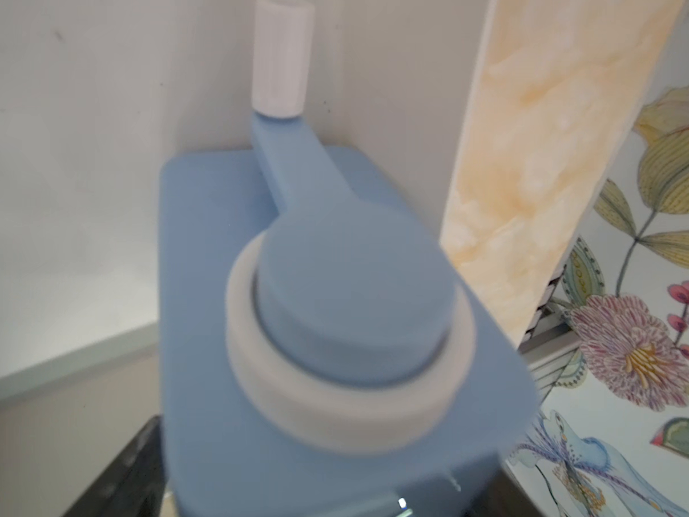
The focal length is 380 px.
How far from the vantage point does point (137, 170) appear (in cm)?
8.7

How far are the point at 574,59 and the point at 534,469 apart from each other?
490mm

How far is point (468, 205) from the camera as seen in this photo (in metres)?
0.16

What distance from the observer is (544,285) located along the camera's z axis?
0.806 feet

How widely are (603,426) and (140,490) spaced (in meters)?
0.41

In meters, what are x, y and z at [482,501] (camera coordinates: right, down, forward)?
(0.025, 0.042, 0.079)

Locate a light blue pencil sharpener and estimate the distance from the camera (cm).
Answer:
(330,312), 4.6 cm

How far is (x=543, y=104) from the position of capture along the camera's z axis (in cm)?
14.2

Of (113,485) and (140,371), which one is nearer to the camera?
(113,485)

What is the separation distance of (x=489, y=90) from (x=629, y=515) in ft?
1.38

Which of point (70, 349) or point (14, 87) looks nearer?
point (14, 87)

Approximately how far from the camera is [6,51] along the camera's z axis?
0.202 ft

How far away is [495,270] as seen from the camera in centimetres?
20.6

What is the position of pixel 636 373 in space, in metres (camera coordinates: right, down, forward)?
(0.217, 0.079, 0.325)

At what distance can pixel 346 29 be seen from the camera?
8.6cm

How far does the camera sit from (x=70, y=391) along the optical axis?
0.395ft

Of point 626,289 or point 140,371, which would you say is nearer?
point 140,371

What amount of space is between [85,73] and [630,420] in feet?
1.39
